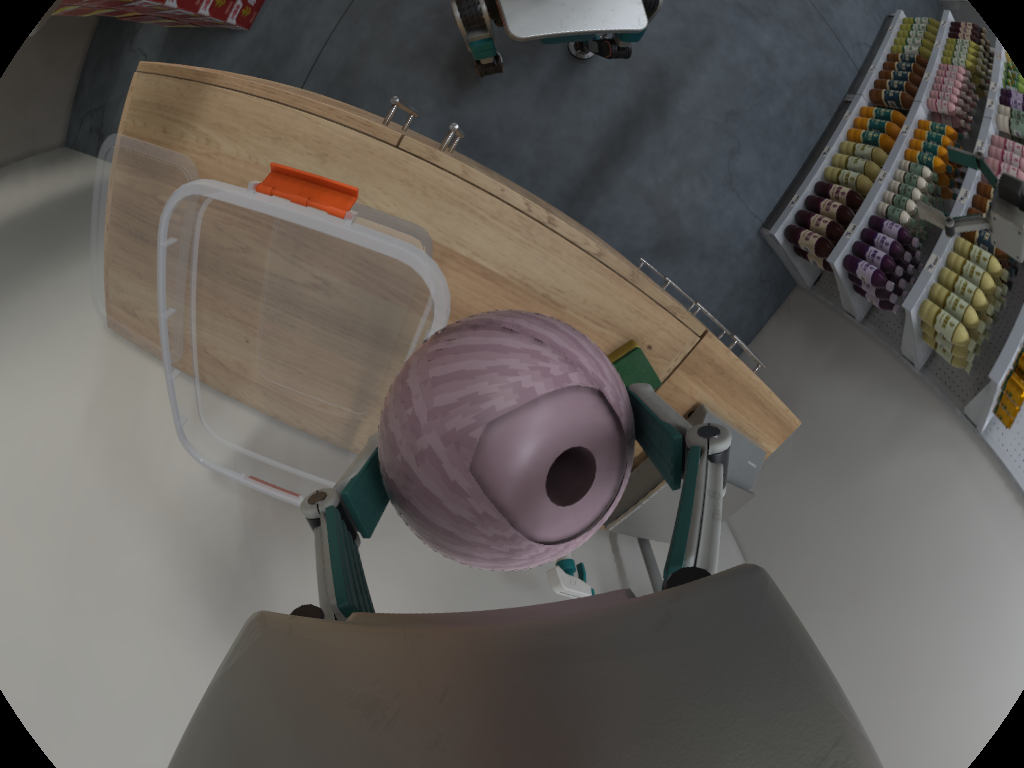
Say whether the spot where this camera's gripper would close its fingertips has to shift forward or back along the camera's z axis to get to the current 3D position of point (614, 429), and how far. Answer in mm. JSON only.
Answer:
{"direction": "back", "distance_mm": 36}

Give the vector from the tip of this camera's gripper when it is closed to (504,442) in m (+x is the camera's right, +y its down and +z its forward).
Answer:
(-0.001, -0.007, -0.055)

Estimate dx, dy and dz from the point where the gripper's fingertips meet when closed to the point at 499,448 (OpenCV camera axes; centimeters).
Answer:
(-0.3, -0.5, -5.6)

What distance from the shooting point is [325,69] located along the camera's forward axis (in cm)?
78.8

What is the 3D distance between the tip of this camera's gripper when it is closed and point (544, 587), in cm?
62.5

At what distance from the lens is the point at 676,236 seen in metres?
1.264

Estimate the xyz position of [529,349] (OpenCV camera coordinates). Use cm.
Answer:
(0.6, -1.2, 12.6)

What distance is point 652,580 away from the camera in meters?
0.684

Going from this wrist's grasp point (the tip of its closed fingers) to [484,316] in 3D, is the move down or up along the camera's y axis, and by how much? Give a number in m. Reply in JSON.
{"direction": "up", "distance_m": 0.053}

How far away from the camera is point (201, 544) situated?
1.146ft

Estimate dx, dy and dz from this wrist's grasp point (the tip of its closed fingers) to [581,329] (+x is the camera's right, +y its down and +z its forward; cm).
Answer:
(10.6, -10.9, 36.4)

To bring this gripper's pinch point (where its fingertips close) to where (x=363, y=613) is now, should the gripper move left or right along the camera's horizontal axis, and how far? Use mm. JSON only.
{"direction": "left", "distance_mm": 28}

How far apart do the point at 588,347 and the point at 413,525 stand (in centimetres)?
9.9

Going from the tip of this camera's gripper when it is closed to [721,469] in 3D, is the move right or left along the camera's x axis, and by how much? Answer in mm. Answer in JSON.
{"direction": "right", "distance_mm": 70}

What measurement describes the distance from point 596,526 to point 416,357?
0.329 feet

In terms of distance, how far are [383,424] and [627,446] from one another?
0.098 metres

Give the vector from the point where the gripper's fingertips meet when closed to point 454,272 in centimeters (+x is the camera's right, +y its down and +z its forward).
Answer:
(-7.7, -17.8, 29.8)

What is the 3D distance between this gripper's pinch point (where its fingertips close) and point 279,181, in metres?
0.282

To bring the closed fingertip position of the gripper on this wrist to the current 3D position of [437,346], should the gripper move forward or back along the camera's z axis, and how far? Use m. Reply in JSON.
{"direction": "back", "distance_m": 0.037}

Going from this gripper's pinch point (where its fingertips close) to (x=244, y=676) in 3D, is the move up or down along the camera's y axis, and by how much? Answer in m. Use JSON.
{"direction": "down", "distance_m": 0.022}
